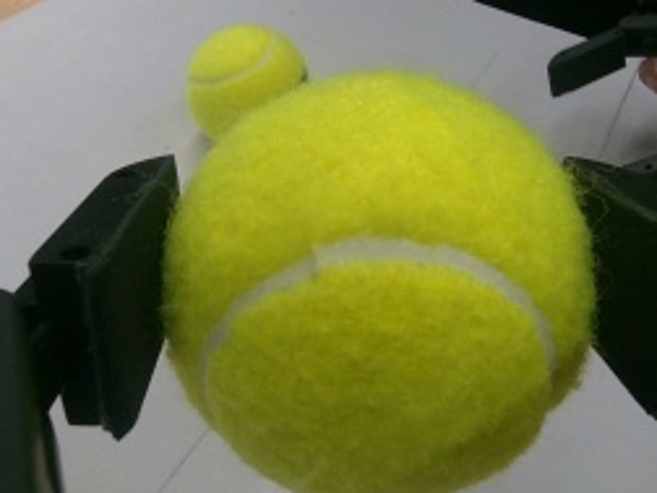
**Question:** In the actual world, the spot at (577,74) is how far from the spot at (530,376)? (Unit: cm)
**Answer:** About 27.8 cm.

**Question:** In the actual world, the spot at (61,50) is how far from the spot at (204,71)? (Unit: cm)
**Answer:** About 15.0 cm.

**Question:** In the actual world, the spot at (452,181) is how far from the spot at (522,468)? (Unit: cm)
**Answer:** About 18.1 cm.

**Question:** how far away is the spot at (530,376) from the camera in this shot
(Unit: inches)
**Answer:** It's 3.1 in away.

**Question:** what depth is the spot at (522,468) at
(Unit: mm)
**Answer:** Maybe 219 mm.

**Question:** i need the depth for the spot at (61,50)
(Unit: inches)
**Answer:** Its depth is about 14.6 in.

